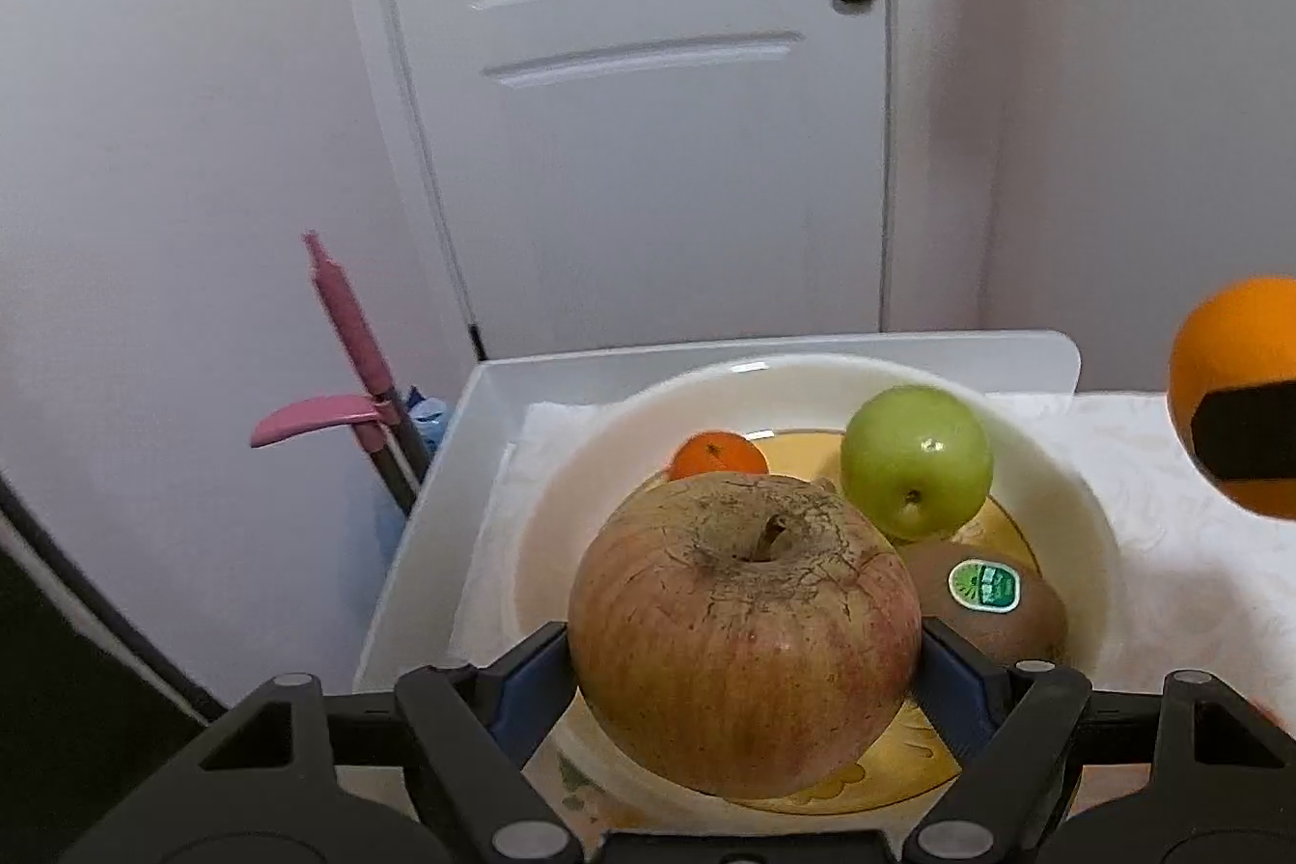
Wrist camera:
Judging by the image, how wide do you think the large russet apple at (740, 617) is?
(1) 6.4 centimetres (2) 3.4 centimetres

1

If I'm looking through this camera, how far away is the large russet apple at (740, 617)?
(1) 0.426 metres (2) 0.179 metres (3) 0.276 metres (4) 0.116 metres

4

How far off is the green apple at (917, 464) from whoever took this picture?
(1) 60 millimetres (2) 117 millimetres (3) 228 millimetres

3

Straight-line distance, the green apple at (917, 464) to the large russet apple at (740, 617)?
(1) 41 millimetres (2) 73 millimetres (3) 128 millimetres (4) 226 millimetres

3

